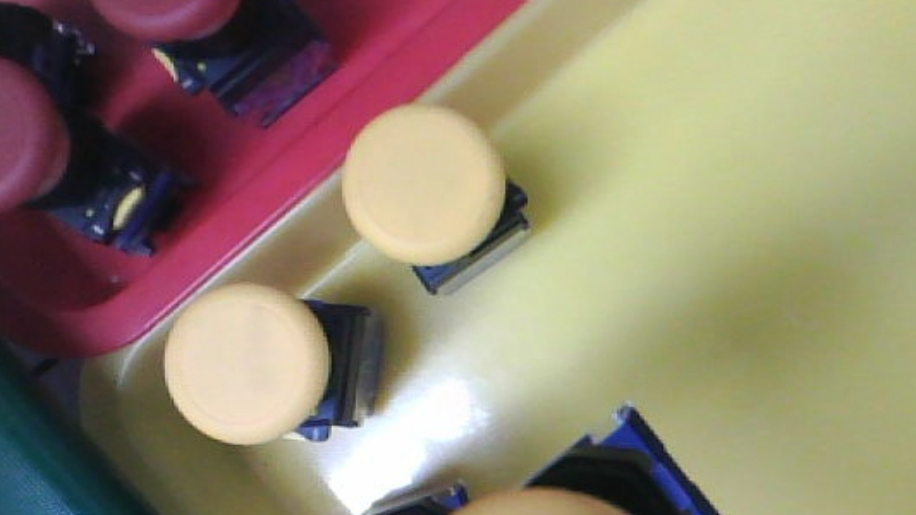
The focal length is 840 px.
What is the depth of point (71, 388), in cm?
24.9
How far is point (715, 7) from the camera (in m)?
0.270
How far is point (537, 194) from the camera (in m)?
0.272
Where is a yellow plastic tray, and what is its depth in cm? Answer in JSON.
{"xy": [806, 187], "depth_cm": 26.7}
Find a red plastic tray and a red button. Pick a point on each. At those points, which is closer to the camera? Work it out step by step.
Red plastic tray: at (69, 296), depth: about 25.8 cm
Red button: at (28, 136), depth: about 20.0 cm
Comparison: 20.0 < 25.8
Closer: red button
